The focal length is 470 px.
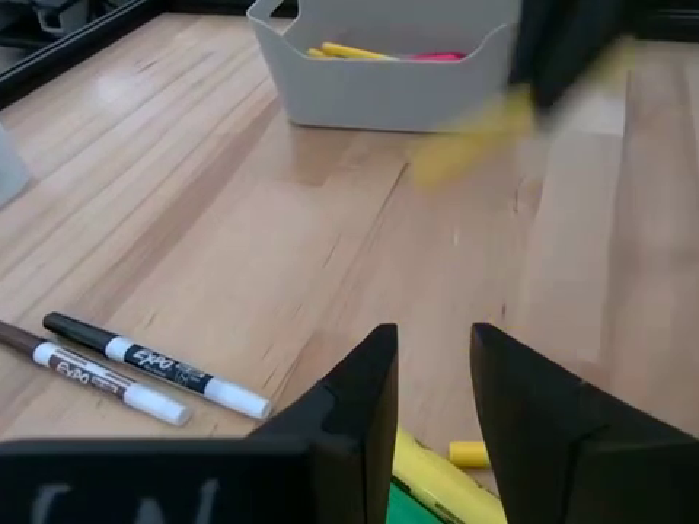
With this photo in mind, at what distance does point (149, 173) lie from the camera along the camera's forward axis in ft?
1.181

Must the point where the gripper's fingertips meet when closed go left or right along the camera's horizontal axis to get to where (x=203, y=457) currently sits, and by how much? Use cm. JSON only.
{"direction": "left", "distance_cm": 3.1}

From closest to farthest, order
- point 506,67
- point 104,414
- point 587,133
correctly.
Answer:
1. point 104,414
2. point 506,67
3. point 587,133

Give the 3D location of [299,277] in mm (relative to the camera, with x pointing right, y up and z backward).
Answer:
(-27, -9, -267)

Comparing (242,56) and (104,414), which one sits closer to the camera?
(104,414)

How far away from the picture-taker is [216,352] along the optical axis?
0.240 meters

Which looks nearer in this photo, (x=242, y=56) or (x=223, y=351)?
(x=223, y=351)

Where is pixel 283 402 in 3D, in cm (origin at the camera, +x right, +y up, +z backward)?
(-2.9, -6.4, -21.6)

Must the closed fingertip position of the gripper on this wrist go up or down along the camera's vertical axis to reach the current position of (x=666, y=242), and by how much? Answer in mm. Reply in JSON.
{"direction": "up", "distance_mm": 31}

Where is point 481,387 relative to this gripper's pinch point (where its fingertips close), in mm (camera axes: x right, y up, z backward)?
(6, -5, 16)

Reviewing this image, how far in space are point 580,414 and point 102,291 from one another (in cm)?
28.0

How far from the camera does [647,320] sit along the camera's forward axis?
8.46 inches

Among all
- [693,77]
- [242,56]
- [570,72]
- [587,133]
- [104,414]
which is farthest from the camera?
[242,56]

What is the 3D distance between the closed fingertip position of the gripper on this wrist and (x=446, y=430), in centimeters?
10.3

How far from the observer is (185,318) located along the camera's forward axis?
25.9 cm

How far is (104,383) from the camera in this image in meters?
0.229

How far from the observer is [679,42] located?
401mm

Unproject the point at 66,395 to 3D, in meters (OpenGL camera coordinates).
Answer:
(-0.135, -0.064, -0.237)

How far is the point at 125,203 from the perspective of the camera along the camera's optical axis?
33.8cm

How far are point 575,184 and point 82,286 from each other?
30.6 centimetres

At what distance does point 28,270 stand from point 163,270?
0.088 metres

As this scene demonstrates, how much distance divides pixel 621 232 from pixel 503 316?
0.094 meters

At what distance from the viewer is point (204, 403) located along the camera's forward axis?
22.2cm

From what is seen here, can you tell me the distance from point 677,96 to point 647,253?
185 mm

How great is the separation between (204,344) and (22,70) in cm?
40.3

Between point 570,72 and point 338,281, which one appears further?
point 338,281

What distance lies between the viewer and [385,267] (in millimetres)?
263
